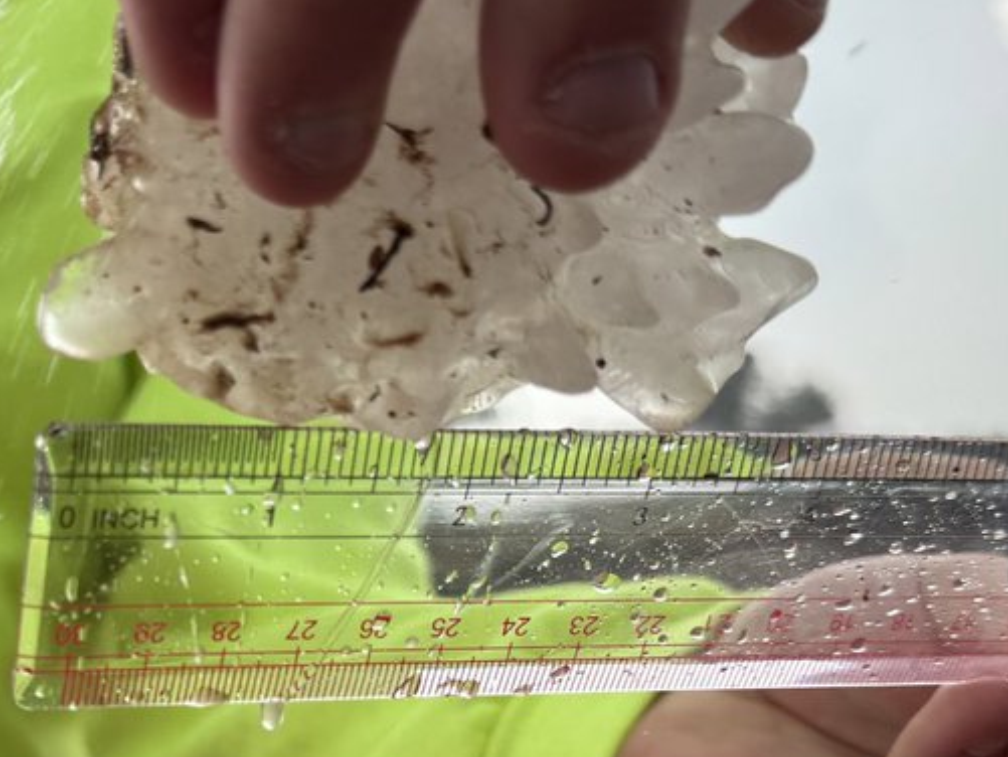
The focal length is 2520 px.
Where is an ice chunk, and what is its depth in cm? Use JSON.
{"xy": [447, 234], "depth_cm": 33.1}
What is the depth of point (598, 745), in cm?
47.3
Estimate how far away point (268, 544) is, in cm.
35.9
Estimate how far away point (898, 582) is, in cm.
39.7
